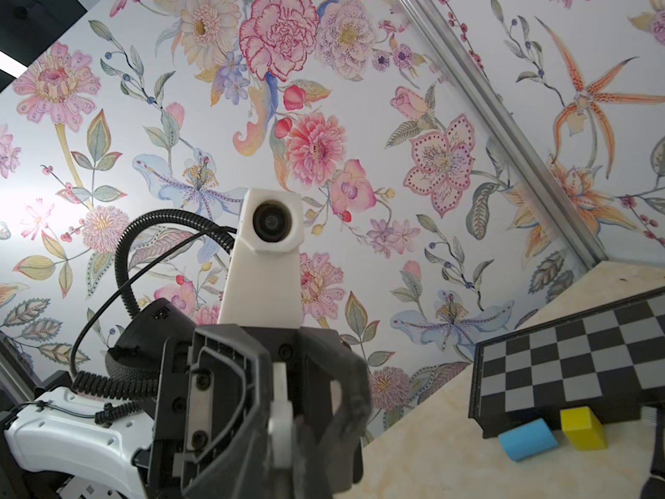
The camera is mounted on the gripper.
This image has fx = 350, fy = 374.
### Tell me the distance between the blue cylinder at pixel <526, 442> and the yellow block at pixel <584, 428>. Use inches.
2.5

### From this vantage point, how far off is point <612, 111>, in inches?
21.5

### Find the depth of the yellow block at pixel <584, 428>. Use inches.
17.1

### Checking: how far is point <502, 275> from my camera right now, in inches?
29.6

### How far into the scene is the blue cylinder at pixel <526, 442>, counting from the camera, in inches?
18.4

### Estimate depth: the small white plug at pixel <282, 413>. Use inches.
3.5

